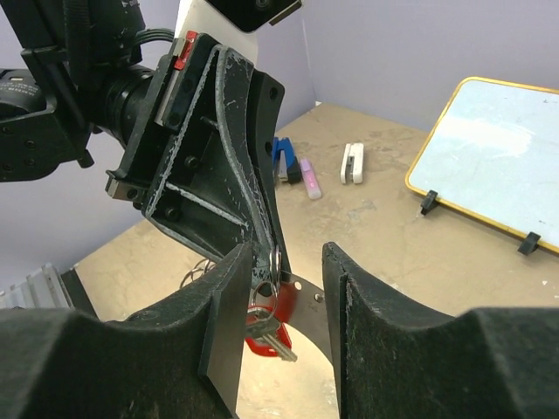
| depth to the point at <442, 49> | 60.4cm |
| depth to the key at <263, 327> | 16.5cm |
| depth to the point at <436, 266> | 48.5cm |
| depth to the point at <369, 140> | 74.5cm |
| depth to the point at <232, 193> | 17.4cm |
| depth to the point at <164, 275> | 59.1cm |
